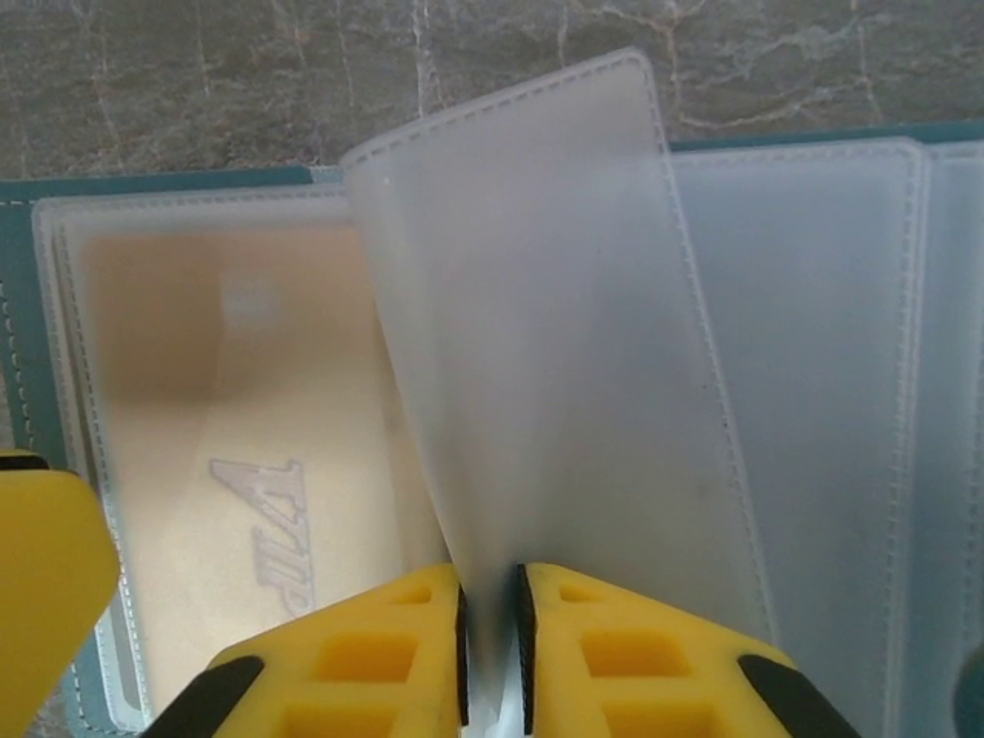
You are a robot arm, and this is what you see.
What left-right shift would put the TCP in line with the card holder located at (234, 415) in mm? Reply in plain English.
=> Approximately 45 mm left.
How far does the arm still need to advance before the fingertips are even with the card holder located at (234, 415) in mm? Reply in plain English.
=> Around 19 mm forward.
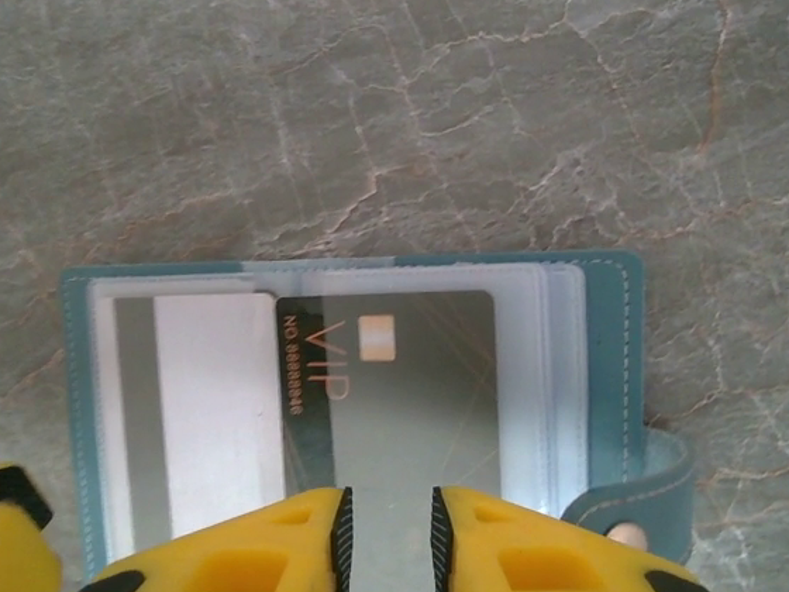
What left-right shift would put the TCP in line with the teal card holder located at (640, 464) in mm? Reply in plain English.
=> Approximately 58 mm right.
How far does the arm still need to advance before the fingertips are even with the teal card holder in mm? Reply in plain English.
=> Around 29 mm forward.
